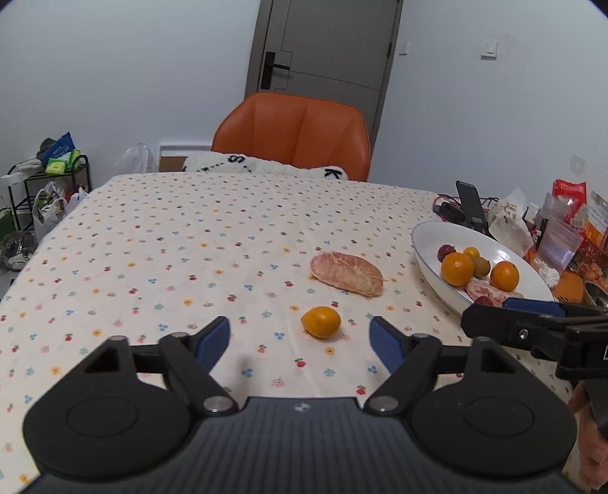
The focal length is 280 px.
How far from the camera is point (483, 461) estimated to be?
3.5 centimetres

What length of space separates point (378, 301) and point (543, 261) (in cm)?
41.3

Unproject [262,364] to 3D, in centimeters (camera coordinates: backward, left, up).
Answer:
(-17.8, 2.6, -7.4)

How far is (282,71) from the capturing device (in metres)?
1.39

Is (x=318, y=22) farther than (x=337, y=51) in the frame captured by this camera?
No

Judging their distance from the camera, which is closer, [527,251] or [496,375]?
[496,375]

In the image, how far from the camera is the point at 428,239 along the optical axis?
12.81 inches

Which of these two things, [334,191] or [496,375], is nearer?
[496,375]

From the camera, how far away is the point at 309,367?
0.598 feet

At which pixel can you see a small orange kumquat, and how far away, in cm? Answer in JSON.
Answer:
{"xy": [321, 322], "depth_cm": 19.8}

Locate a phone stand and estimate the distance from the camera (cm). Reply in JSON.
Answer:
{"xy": [471, 207], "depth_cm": 45.0}

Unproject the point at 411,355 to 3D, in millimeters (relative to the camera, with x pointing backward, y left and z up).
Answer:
(-84, -36, -33)

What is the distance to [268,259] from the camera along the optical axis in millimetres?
283

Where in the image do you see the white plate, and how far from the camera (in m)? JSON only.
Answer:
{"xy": [428, 249], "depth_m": 0.319}

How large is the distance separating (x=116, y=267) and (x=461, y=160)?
4.216ft

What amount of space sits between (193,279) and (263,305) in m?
0.07

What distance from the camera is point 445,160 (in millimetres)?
1155

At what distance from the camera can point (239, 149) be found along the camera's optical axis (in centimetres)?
79.7

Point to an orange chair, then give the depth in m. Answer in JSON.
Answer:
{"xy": [293, 137], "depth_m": 0.823}

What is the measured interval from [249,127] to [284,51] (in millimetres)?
948

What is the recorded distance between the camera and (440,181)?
120.6 cm
